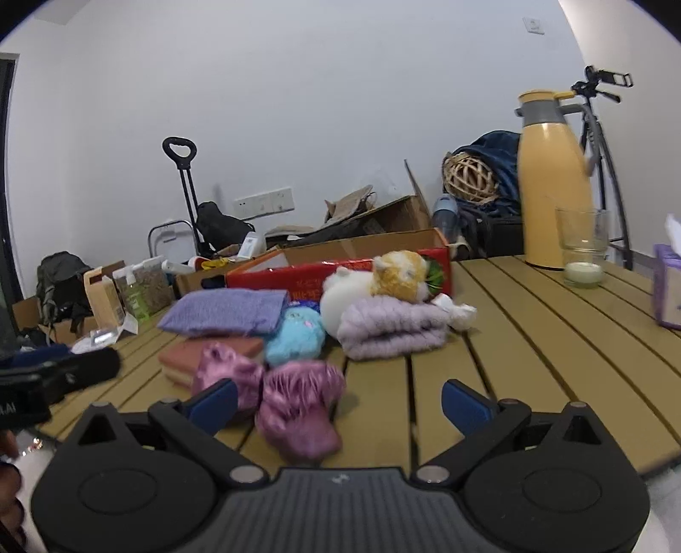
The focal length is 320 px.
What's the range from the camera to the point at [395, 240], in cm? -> That's 60.2 centimetres.
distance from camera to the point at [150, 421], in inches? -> Its depth is about 3.0 inches.
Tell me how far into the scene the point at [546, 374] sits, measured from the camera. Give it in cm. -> The point at [546, 374] sits about 20.5 centimetres away.
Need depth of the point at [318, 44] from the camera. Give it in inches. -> 36.7 inches.
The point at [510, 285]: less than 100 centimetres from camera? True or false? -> True.
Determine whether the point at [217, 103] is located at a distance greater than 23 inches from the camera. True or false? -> True.
